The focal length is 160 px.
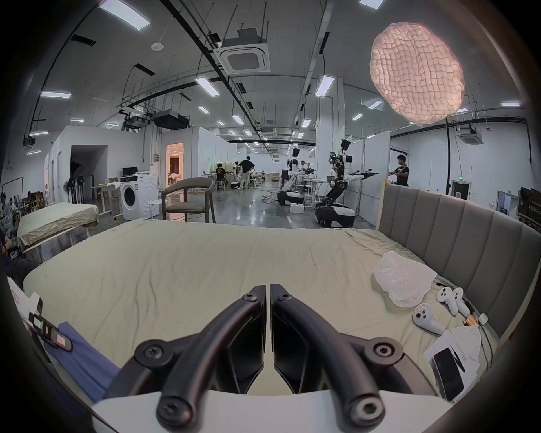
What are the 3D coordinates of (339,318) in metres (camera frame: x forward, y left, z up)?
(0.347, -0.183, -0.272)

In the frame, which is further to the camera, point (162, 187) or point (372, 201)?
point (162, 187)

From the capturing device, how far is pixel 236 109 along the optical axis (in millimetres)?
6914

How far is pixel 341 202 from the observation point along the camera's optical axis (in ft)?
13.94

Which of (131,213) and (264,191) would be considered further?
(264,191)

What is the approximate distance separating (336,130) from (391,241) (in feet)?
19.43

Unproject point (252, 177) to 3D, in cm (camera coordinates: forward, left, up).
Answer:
(767.7, 89.7, 192.3)

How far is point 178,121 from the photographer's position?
5.52 metres

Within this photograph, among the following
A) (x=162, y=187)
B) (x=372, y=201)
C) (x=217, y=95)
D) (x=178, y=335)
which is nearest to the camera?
(x=178, y=335)

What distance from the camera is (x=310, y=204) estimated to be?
14.127ft

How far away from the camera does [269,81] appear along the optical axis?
17.213 ft

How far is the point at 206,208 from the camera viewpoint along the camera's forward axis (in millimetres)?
1650

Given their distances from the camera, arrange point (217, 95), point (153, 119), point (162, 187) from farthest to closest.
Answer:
point (162, 187), point (153, 119), point (217, 95)

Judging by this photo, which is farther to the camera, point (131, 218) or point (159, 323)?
point (131, 218)

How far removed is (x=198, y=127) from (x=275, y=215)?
6120mm

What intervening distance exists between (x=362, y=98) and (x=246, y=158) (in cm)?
633.7

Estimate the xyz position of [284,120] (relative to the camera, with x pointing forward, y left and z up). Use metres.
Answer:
(7.662, -0.735, 5.237)

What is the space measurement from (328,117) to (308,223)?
4.87 metres

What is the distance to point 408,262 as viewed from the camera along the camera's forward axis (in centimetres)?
45.5

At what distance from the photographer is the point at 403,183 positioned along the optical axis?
9.703ft

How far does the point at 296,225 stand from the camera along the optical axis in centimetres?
271.1

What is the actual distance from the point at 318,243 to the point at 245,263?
41.2 centimetres

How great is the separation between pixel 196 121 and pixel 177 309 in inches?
389.70
